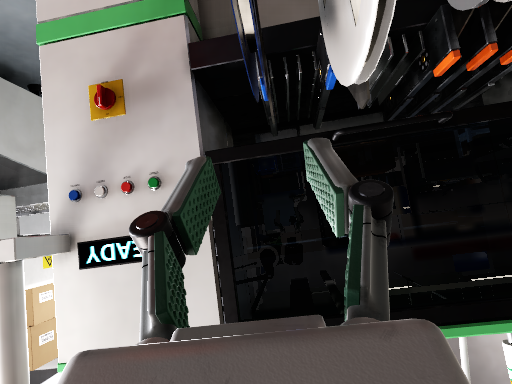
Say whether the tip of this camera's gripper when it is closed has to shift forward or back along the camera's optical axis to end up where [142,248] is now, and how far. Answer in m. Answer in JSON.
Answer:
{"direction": "back", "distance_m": 0.038}

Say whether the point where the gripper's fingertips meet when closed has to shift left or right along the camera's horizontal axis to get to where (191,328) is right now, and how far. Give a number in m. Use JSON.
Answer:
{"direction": "left", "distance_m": 0.017}

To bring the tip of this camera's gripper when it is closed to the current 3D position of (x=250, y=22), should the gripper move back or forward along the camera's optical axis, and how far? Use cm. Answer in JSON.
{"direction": "forward", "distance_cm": 16.5}

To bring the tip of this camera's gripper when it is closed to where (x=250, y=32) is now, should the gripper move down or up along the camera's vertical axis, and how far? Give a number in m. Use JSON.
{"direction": "up", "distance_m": 0.171}

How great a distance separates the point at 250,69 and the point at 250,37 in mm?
35

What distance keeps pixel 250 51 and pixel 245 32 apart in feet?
0.156

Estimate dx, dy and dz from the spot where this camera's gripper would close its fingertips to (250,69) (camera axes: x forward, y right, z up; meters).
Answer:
(0.191, -0.008, 0.134)

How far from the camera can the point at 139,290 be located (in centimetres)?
61.5

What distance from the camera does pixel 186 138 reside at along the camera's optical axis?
632 millimetres

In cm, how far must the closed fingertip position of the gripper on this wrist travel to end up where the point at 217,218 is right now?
46.2

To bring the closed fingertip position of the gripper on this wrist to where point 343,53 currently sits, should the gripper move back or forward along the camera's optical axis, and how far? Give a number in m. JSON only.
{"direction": "forward", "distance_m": 0.231}

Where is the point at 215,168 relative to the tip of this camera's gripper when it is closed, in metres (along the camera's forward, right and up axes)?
(0.460, -0.085, 0.040)

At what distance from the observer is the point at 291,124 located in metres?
1.025

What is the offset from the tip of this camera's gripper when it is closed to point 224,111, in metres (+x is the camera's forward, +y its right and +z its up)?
(0.712, -0.093, 0.225)

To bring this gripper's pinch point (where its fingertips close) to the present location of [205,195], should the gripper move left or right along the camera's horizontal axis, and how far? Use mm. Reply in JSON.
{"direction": "left", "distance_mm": 27}

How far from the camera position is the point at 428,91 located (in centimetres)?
72.5

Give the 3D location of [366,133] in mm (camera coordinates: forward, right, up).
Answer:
(588, 216, 114)

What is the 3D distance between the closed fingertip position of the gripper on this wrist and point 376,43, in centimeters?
24.1

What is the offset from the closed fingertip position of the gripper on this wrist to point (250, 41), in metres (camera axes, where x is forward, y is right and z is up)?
(0.194, -0.009, 0.168)
